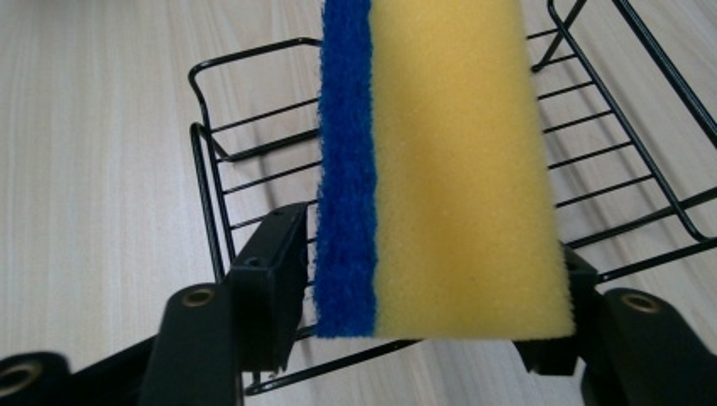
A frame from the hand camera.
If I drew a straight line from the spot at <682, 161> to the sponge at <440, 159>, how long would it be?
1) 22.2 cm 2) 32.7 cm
1
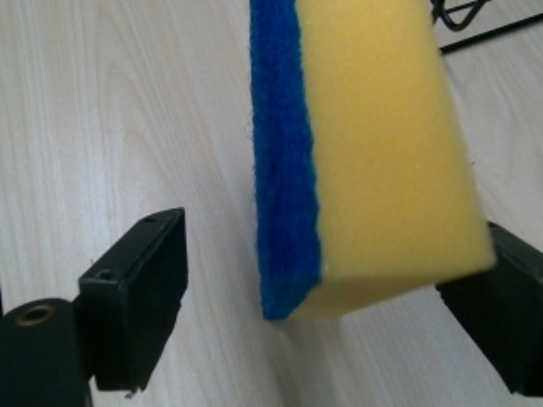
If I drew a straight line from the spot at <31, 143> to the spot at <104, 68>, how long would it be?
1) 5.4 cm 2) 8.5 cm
1
